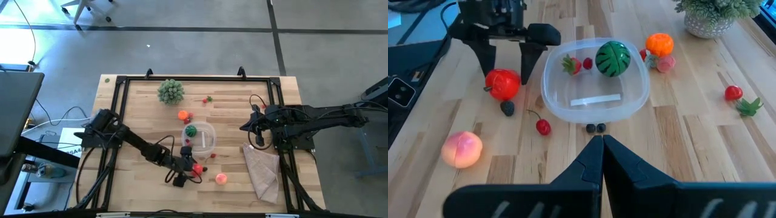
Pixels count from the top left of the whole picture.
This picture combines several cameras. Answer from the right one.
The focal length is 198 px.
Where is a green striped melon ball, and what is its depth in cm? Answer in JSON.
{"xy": [613, 58], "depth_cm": 33.2}
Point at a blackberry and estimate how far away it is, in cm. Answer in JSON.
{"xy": [508, 108], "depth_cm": 34.1}
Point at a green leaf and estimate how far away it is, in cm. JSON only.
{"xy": [748, 107], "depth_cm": 31.6}
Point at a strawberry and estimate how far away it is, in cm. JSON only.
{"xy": [569, 63], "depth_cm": 37.9}
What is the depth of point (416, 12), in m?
0.589
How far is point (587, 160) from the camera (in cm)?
7.4
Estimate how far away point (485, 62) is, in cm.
33.6
